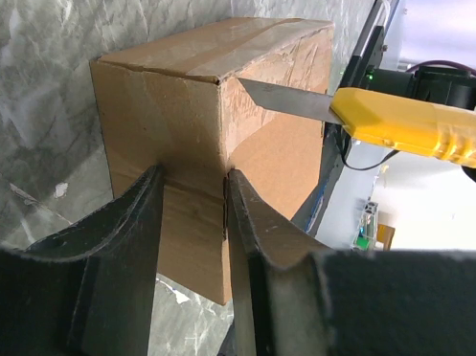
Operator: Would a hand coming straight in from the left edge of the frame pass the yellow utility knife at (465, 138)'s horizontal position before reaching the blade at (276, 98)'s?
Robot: no
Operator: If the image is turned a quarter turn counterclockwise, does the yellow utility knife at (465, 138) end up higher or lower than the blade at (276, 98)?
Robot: higher
